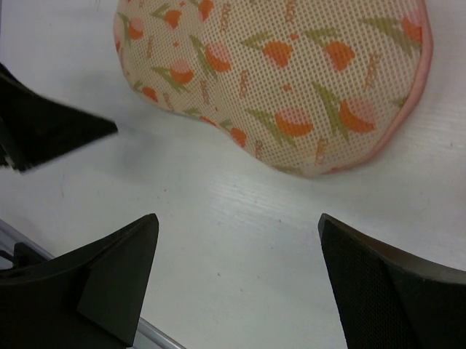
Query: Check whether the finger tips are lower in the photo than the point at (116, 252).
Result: Nope
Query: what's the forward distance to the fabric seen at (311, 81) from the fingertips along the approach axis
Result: About 10.5cm
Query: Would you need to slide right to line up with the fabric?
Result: Yep
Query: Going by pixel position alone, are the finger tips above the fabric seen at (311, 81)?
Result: Nope
